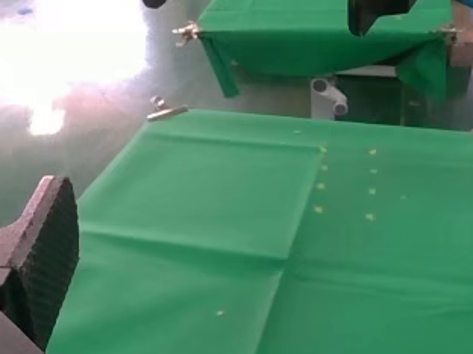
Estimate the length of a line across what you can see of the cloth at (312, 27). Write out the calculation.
Physical size ≈ 50.0 cm
Opposite edges: (200, 27), (440, 29)
Apparent size = sqrt((440 - 200)^2 + (29 - 27)^2) = 240 px
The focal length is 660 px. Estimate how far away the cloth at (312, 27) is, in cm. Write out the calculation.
Depth = focal length * physical size / apparent size = 660 * 50.0 / 240 = 137.5 cm
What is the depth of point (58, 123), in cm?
231.7
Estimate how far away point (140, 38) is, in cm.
288.9
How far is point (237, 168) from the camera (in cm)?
93.6
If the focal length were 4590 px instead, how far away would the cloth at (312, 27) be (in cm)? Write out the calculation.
Depth = focal length * physical size / apparent size = 4590 * 50.0 / 240 = 956.2 cm
